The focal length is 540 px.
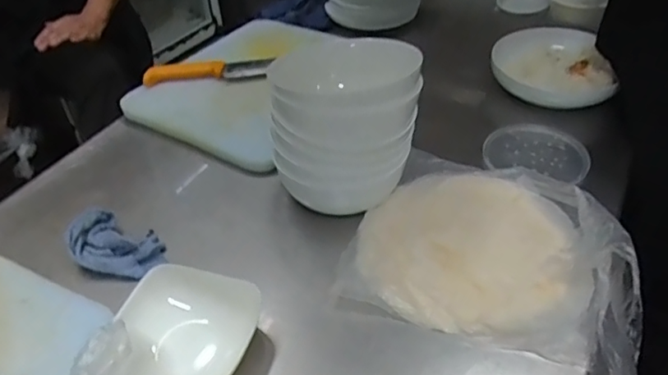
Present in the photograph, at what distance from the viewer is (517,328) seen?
1.888 feet

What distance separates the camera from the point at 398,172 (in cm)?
72.4

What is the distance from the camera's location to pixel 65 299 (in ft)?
1.97

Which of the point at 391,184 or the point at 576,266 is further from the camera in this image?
the point at 391,184

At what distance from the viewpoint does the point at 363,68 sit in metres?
0.69

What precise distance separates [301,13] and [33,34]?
56.4cm

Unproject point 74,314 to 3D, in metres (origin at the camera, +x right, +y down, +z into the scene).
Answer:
(-0.281, 0.138, 0.584)

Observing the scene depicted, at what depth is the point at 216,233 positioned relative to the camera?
0.73m

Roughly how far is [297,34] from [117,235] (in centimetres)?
54.8

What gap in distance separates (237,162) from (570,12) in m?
0.74

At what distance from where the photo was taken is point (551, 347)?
1.829 ft

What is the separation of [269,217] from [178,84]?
0.34 meters

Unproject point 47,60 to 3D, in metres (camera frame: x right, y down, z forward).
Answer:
(-0.601, -0.267, 1.133)

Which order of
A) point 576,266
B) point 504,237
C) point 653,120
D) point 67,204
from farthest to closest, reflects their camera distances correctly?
1. point 653,120
2. point 67,204
3. point 504,237
4. point 576,266

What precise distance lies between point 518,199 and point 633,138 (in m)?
0.30

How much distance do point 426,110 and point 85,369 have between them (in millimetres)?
1289

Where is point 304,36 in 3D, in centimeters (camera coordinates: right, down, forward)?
(-5.7, -28.9, 103.3)

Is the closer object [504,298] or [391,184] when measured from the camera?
[504,298]

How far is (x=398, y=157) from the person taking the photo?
2.285 feet

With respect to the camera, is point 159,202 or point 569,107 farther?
point 569,107

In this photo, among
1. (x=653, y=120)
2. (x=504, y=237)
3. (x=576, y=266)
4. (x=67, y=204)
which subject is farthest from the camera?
(x=653, y=120)

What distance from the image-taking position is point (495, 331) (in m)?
0.57

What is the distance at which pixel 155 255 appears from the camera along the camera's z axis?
68.2 cm
